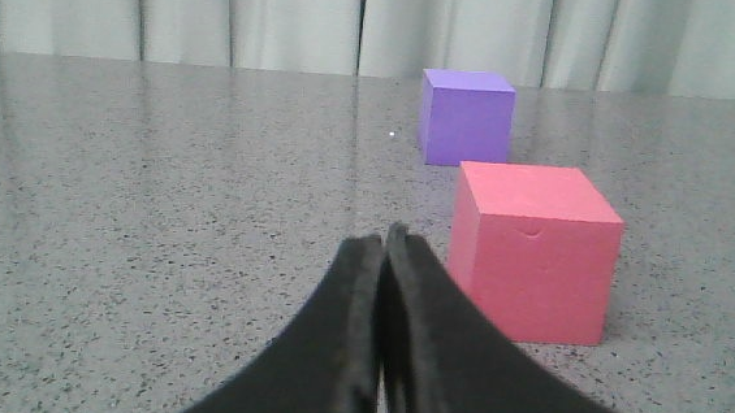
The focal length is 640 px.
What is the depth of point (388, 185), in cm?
43.4
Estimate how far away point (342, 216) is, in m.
0.38
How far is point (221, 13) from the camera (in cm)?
70.2
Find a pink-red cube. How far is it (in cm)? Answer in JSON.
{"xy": [535, 237], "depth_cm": 26.1}
